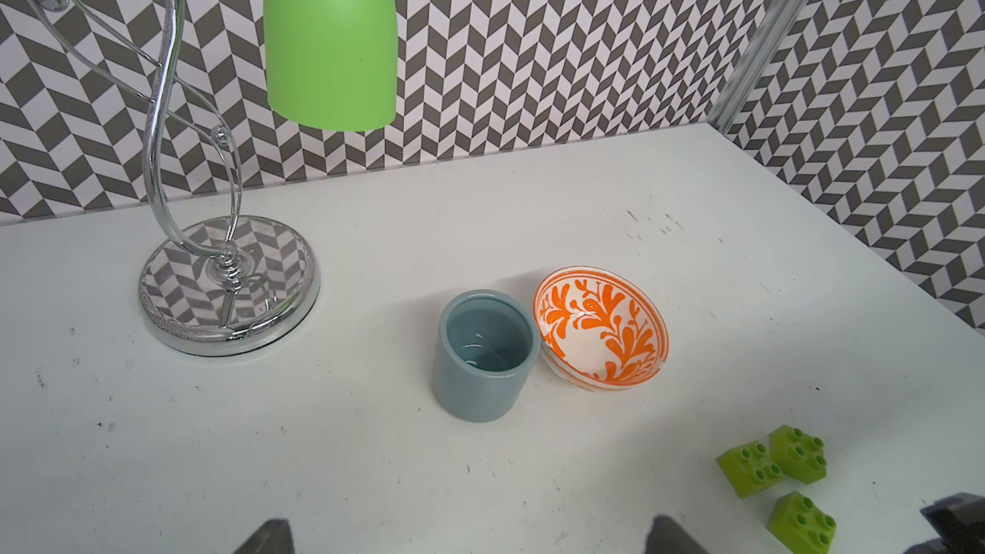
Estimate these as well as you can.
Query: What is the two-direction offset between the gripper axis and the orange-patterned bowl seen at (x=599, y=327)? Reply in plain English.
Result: The sideways and vertical offset from the gripper's axis to the orange-patterned bowl seen at (x=599, y=327) is 14 centimeters to the right and 12 centimeters down.
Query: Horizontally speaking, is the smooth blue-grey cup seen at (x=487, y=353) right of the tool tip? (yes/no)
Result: yes
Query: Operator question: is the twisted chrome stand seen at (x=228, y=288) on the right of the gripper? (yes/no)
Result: no
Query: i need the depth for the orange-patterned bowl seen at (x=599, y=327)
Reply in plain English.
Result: The orange-patterned bowl seen at (x=599, y=327) sits about 40 centimeters away.
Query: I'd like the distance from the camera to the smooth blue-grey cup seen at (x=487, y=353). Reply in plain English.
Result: 36 centimeters from the camera.
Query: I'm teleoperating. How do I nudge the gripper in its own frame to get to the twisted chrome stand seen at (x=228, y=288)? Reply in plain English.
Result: The hand-frame displacement from the fingertips to the twisted chrome stand seen at (x=228, y=288) is 19 centimeters to the left, 8 centimeters down and 27 centimeters forward.
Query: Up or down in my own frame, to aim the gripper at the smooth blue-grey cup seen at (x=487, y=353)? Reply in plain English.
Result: In gripper coordinates, the vertical direction toward the smooth blue-grey cup seen at (x=487, y=353) is down.
